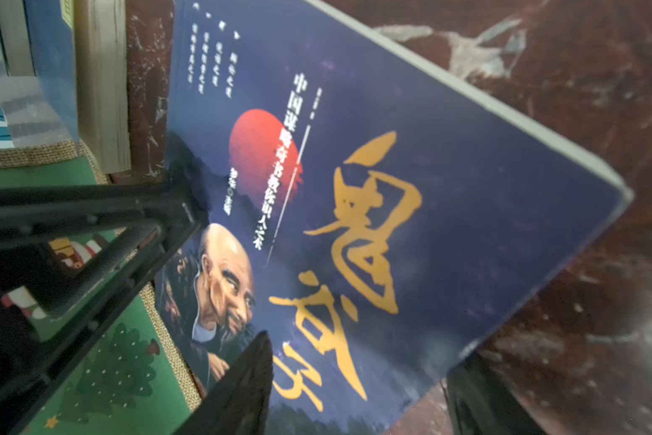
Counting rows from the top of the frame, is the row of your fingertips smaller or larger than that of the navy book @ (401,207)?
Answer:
larger
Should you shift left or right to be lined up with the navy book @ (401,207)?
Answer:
right
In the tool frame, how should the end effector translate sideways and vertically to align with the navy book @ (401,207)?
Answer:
1.2 centimetres right; 4.7 centimetres up
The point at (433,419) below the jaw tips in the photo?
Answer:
yes
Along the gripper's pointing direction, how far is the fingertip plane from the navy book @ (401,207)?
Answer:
~0.5 centimetres
